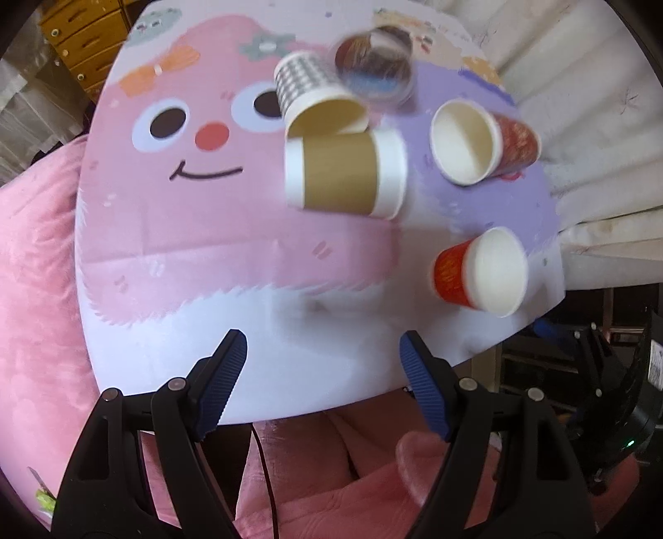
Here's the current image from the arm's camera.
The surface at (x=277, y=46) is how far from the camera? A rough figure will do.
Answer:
0.23 metres
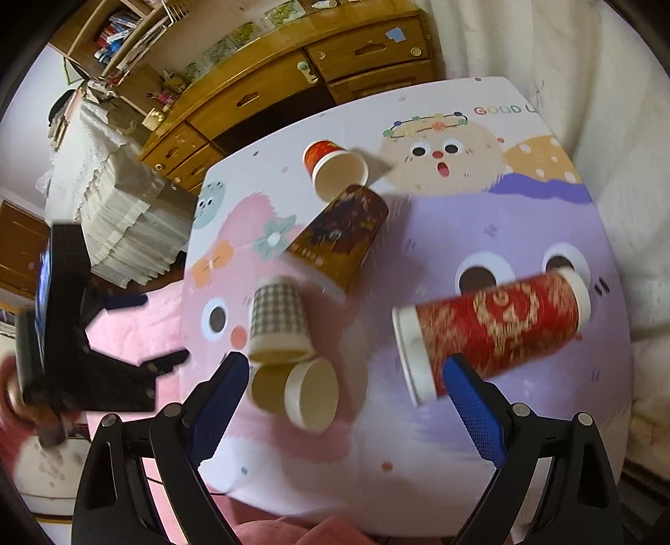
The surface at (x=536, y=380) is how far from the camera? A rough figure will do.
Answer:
0.19 metres
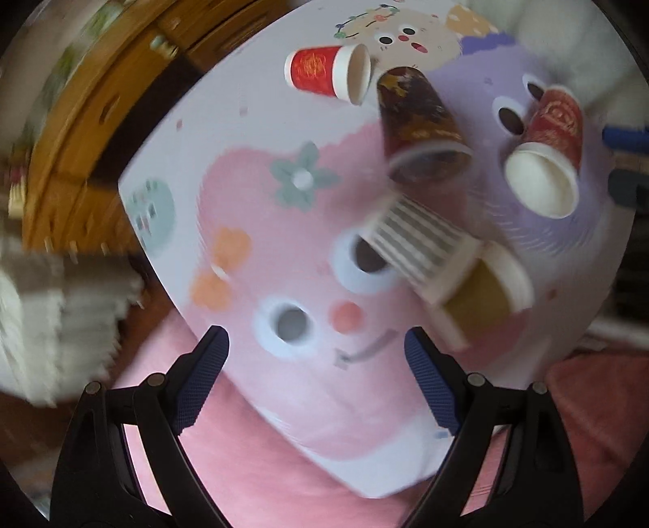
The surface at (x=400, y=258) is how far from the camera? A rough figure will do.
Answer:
0.19 metres
